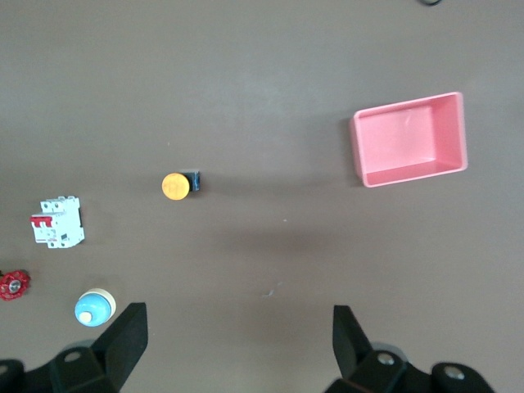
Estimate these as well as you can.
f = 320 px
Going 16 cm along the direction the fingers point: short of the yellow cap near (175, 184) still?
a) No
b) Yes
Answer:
b
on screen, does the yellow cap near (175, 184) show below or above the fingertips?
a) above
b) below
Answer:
a
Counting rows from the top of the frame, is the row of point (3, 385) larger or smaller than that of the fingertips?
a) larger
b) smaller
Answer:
a
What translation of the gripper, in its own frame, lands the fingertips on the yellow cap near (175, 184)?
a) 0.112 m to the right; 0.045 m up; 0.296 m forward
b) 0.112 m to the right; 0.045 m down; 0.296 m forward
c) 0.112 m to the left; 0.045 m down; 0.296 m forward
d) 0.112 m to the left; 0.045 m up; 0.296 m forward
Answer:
d
